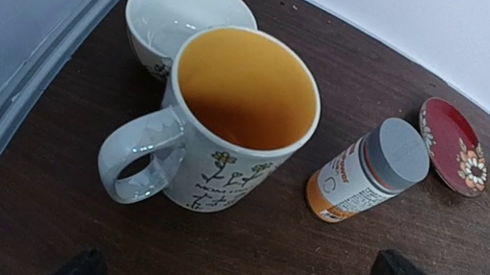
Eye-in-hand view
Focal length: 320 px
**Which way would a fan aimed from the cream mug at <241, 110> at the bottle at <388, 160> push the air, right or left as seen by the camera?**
Right.

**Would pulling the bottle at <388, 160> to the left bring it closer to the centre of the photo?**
Yes.

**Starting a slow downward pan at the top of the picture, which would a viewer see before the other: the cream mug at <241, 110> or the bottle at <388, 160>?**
The cream mug.

